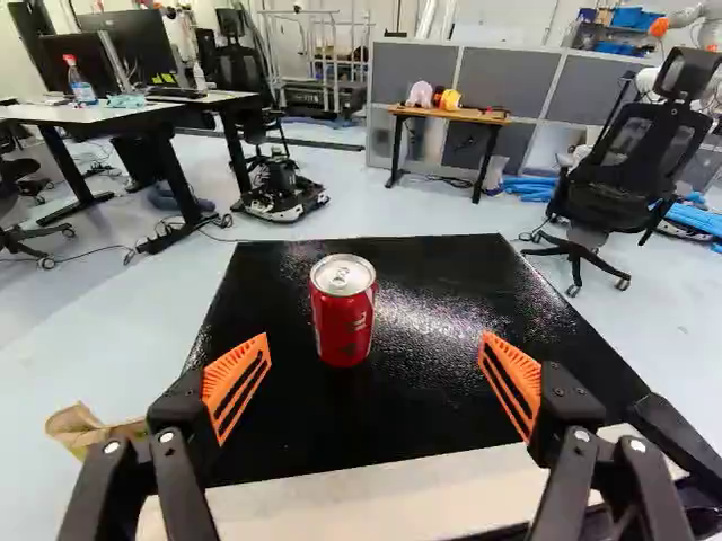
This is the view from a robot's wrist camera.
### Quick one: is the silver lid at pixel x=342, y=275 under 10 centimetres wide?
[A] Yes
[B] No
A

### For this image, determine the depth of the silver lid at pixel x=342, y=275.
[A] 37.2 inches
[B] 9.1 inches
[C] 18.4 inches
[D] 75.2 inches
B

